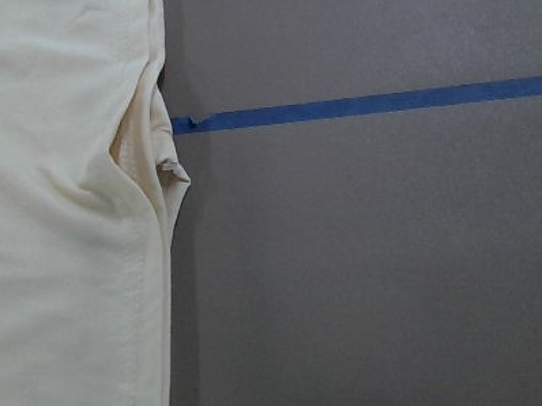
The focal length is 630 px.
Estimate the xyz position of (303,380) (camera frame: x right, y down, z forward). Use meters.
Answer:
(0.013, 0.074, 0.263)

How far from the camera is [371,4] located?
1.082 ft

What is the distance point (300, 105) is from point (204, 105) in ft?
0.162

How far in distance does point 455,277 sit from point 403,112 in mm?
84

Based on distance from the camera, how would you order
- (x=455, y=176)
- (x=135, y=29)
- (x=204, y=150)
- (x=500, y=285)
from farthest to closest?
(x=135, y=29) > (x=204, y=150) > (x=455, y=176) > (x=500, y=285)

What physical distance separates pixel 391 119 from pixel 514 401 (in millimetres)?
135

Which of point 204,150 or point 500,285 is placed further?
point 204,150

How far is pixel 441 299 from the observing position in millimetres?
266

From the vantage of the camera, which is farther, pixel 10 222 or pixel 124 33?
pixel 124 33

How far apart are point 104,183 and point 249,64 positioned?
9.7 centimetres

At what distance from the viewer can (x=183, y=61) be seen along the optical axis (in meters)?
0.336

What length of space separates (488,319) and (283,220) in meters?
0.098

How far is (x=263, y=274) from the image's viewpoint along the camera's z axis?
283 millimetres

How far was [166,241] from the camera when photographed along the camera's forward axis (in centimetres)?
29.0

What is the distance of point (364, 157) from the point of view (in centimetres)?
29.7

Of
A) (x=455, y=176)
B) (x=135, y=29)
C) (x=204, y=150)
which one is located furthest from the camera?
(x=135, y=29)

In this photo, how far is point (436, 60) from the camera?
311 millimetres

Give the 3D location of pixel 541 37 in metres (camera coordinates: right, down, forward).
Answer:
(0.133, -0.082, 0.306)

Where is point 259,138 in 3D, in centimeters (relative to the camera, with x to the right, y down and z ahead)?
(-0.6, -3.2, 31.0)

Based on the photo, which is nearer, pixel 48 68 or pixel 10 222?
pixel 10 222

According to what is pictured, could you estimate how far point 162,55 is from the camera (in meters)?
0.330

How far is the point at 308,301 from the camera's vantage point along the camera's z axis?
0.275 meters

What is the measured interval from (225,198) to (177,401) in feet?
0.306
